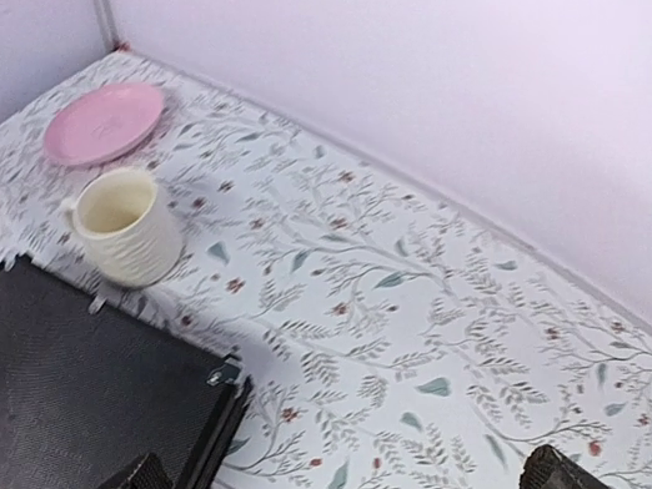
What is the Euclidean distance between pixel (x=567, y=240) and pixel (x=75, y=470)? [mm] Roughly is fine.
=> 521 millimetres.
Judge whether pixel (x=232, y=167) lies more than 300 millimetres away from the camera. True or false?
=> True.
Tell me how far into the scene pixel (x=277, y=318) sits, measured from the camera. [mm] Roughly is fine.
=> 399 millimetres.
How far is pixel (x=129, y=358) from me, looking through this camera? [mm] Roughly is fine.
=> 304 millimetres.
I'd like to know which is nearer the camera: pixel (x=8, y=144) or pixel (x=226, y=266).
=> Pixel (x=226, y=266).
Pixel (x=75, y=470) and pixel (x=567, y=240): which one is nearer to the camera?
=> Pixel (x=75, y=470).
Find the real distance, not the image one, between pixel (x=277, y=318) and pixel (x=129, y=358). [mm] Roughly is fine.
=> 147 millimetres.
